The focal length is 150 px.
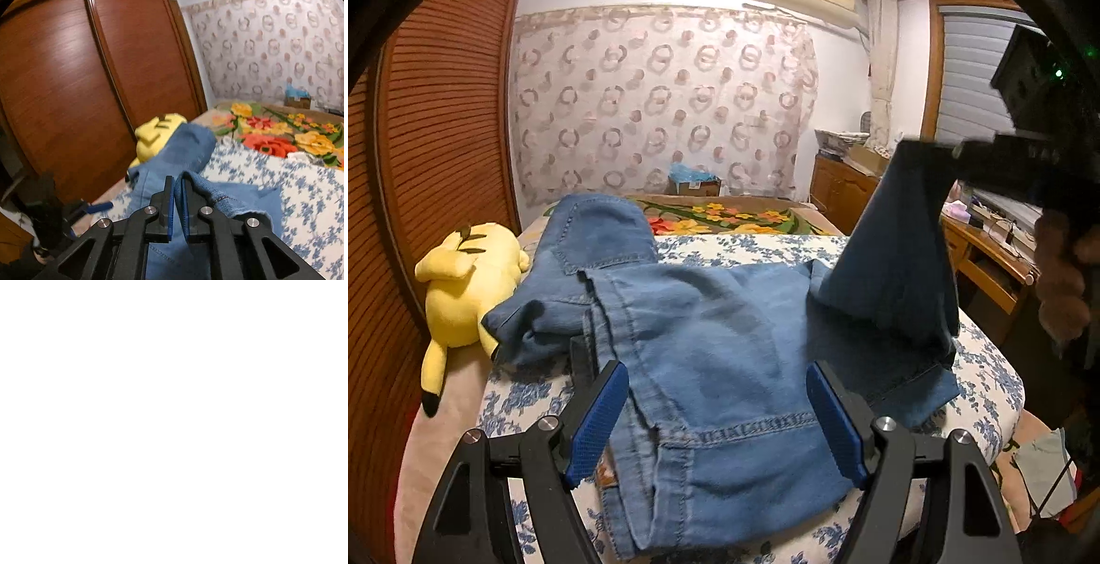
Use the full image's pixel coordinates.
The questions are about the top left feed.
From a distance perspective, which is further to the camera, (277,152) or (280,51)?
(280,51)

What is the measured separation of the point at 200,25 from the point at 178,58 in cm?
112.4

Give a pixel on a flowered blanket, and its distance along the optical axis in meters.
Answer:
(288, 132), 0.835 meters

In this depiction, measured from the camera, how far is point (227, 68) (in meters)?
1.898

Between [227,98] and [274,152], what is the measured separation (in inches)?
64.22

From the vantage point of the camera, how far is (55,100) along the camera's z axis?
625mm

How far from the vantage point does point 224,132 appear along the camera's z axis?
40.60 inches

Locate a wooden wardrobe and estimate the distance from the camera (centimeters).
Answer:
(81, 74), 69.8 centimeters

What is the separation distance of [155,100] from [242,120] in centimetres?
67.7

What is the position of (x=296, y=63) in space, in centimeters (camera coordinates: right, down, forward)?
(145.8, -92.6, 120.3)

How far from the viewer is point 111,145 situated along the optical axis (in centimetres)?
91.2

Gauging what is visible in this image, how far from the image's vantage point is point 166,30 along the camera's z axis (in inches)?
40.55

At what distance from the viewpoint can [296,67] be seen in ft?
4.032

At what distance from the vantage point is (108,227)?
66 millimetres

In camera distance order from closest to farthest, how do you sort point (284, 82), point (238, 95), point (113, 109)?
point (113, 109), point (284, 82), point (238, 95)

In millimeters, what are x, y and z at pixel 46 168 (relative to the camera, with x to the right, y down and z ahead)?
(-686, 145, 620)

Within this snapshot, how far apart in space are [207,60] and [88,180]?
2.125 metres

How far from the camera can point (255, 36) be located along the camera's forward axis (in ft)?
4.487

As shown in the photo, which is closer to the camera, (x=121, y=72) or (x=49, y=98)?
(x=49, y=98)
